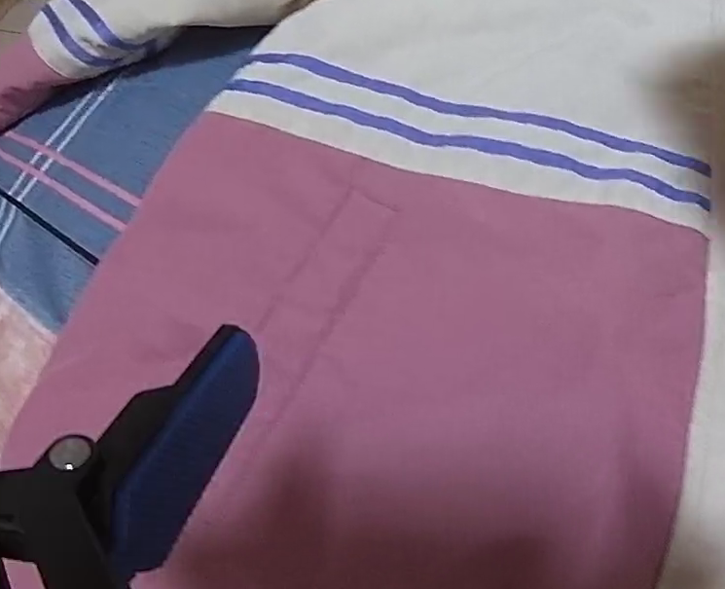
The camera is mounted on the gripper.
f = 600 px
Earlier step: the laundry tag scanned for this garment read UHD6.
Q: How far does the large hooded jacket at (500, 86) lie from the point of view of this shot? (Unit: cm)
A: 26.0
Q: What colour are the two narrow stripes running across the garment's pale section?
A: The two stripes are purple.
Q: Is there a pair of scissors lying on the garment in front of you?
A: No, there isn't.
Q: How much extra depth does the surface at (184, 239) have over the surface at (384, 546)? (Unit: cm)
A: 4.8
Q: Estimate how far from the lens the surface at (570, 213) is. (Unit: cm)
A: 22.8
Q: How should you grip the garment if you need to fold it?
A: Pinch an edge gently and lift slowly.
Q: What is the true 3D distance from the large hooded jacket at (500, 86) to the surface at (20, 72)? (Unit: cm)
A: 27.6
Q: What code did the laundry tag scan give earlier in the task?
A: The laundry tag scan gave the code UHD6.
